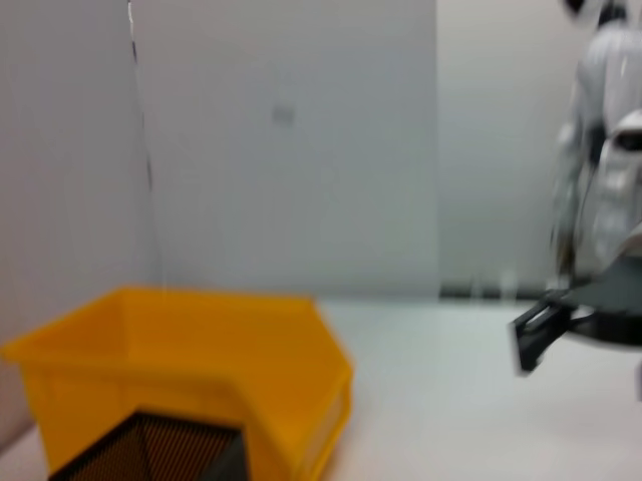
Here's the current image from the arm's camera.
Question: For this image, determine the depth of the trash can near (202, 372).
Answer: 371 mm

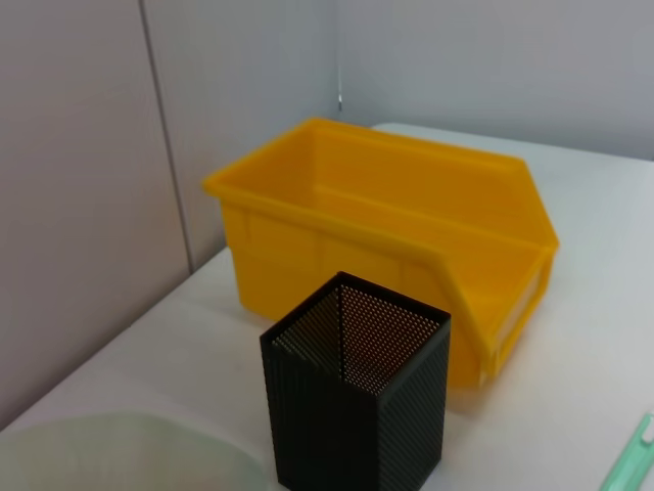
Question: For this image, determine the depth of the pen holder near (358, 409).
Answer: 284 mm

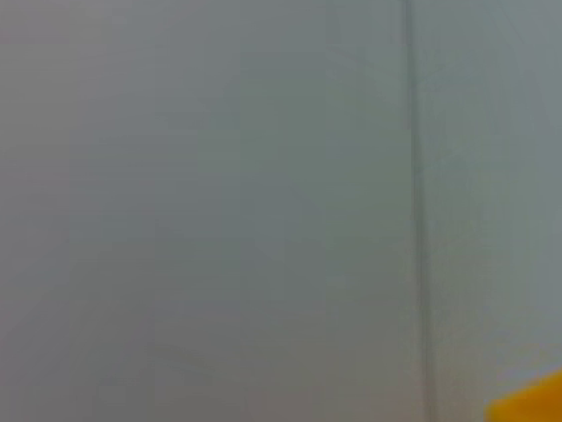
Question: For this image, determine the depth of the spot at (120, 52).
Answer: 342 mm

